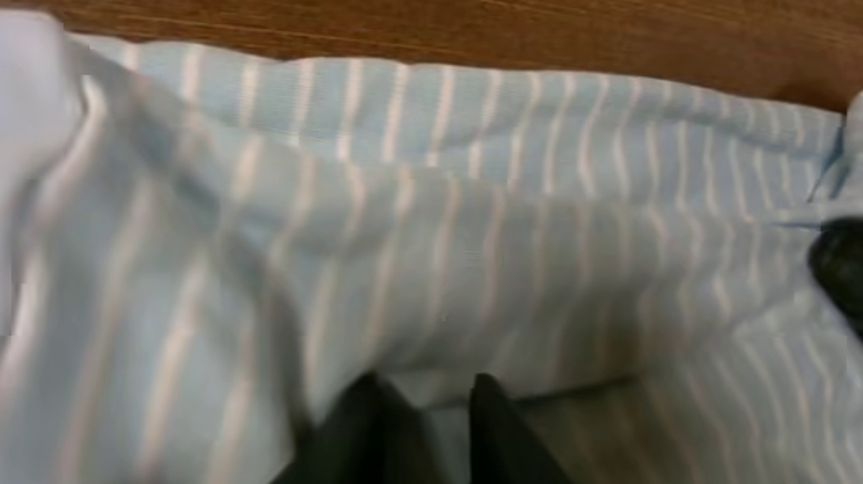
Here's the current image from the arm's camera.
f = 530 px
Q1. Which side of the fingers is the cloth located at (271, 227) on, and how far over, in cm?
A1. 2.9 centimeters left

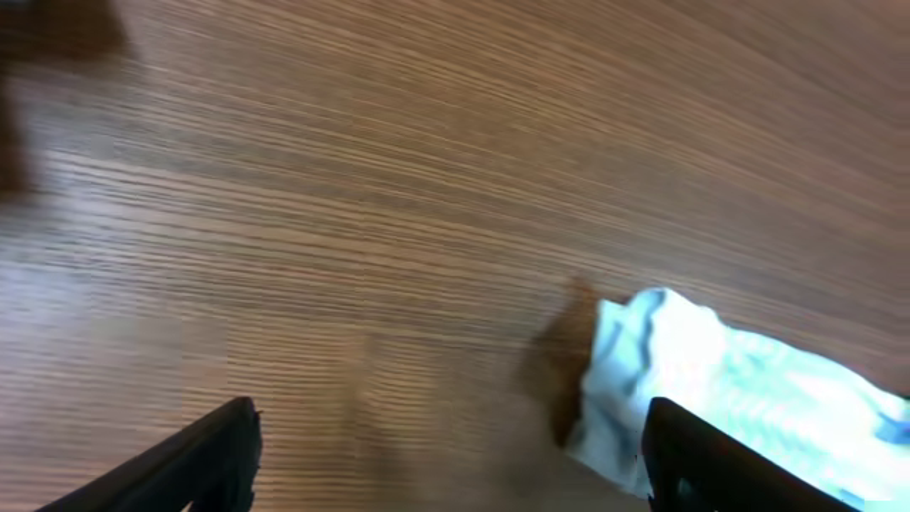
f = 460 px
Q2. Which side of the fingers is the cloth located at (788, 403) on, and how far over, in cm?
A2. 16.3 centimeters right

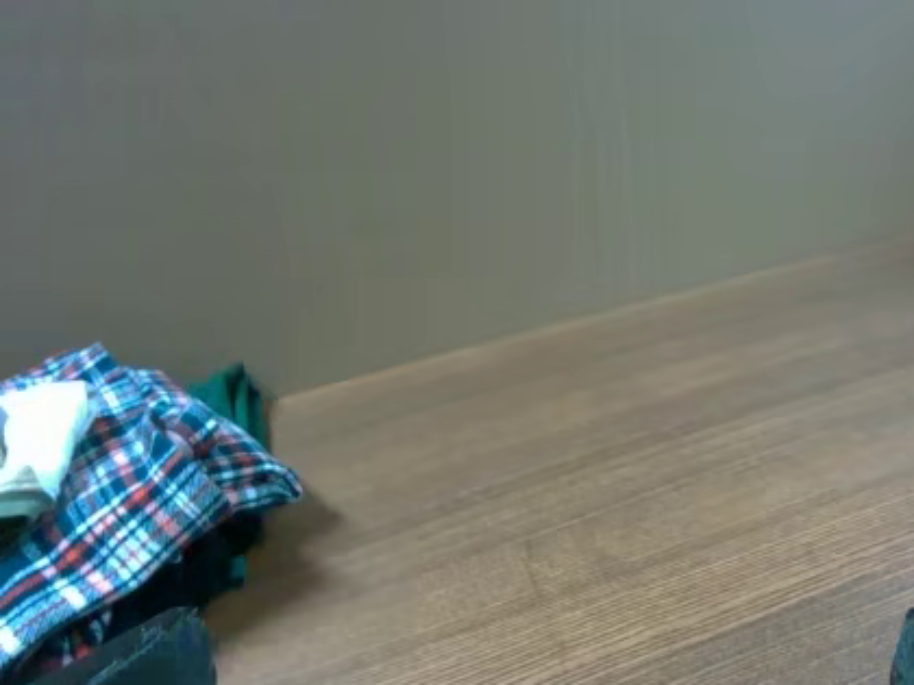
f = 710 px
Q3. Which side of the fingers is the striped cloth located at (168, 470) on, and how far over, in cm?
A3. 18.8 centimeters left

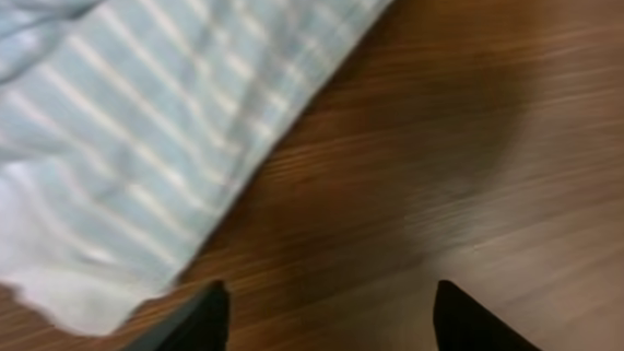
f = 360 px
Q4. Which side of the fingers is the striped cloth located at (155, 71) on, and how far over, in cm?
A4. 4.6 centimeters left

